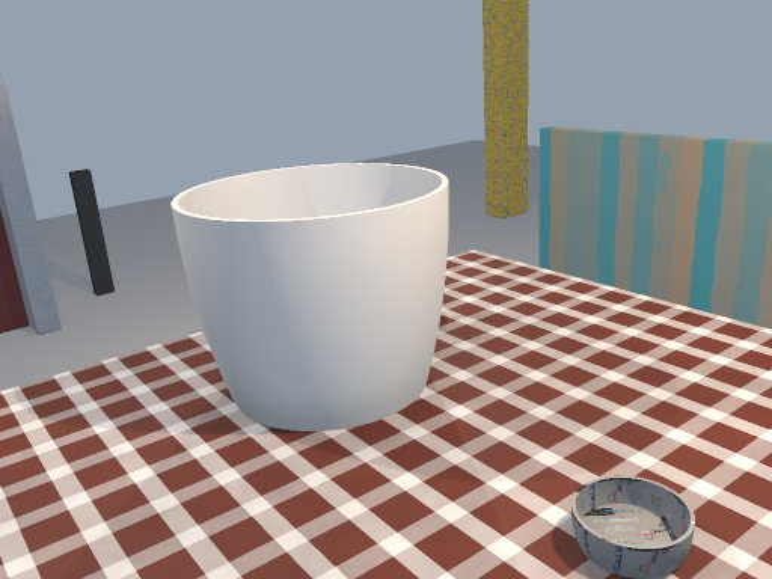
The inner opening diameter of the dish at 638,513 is 6.1 centimeters.
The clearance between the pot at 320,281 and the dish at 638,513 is 16.9 centimeters.
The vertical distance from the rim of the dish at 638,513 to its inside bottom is 1.7 centimeters.
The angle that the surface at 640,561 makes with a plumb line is 7°.
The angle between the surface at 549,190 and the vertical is 0°.
